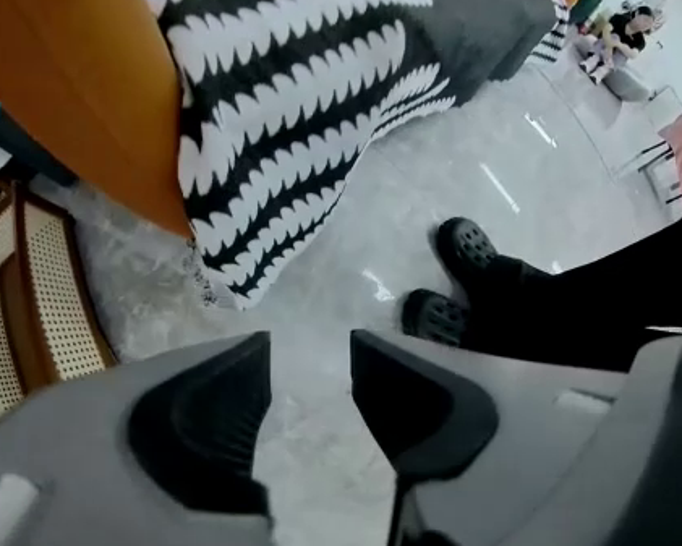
### Which is the far one, the black-and-white patterned blanket at [295, 63] or the spot at [400, 132]?
The spot at [400, 132]

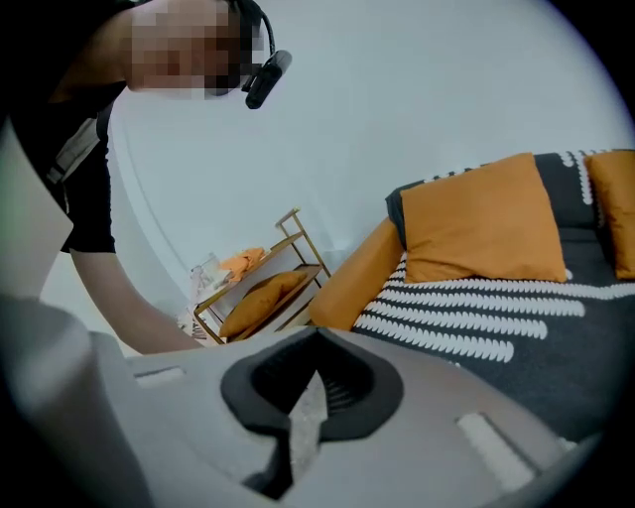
### Which is the far one, the spot at [180, 232] or the orange sofa at [357, 283]?
The spot at [180, 232]

